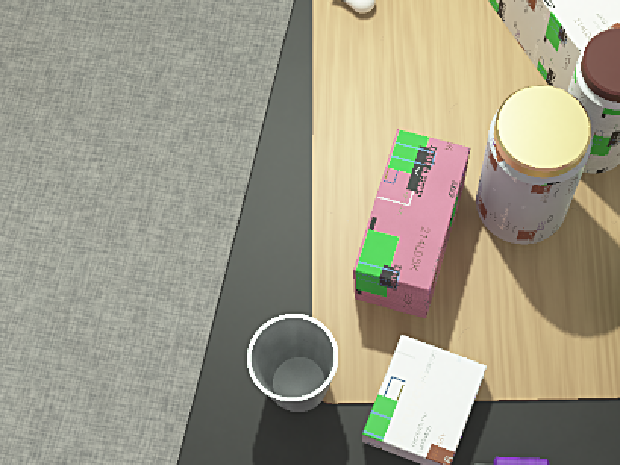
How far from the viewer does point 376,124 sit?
107.3cm

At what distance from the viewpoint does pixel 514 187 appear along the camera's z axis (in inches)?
36.13

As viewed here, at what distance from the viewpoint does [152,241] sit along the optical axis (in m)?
1.908

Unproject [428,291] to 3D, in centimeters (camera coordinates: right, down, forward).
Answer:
(9.3, 4.7, 93.8)

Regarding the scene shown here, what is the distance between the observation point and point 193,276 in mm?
1883

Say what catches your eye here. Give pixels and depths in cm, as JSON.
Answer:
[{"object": "box", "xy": [410, 223], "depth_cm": 95.7}]

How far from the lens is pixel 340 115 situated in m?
1.078

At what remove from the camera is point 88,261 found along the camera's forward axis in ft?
6.239

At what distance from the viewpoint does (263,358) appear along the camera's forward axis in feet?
3.114

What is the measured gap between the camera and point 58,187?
6.403 feet

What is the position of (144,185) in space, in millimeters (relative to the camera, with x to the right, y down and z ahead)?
(-265, -75, 1945)
